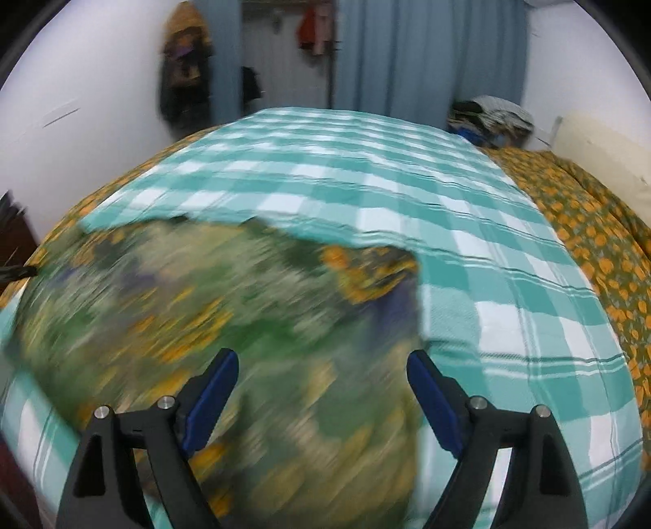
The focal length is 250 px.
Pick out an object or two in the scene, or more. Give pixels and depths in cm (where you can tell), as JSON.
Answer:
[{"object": "checked cover", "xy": [406, 183], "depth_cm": 51.0}, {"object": "orange-flowered quilt", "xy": [589, 211]}]

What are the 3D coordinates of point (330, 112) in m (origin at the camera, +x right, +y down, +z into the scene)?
(0.051, -0.940, 1.163)

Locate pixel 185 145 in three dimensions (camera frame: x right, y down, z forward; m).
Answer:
(-0.505, -0.500, 0.727)

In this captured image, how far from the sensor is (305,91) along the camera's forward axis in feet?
9.651

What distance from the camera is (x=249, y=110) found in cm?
260.2

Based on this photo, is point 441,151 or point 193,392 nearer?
point 193,392

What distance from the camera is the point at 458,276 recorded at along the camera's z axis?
0.299 meters

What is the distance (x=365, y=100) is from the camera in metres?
1.774

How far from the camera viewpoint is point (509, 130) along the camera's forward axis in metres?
1.362

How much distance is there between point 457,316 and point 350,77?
7.476ft

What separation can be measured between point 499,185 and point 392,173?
40.0 centimetres

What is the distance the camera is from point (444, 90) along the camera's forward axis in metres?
1.420

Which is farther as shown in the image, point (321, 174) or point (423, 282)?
point (321, 174)

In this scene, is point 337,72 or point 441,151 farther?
point 337,72

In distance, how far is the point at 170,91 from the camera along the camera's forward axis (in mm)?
1433

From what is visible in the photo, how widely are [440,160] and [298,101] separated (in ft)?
11.142

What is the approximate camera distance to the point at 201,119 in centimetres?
187.4

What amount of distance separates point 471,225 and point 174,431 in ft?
1.645
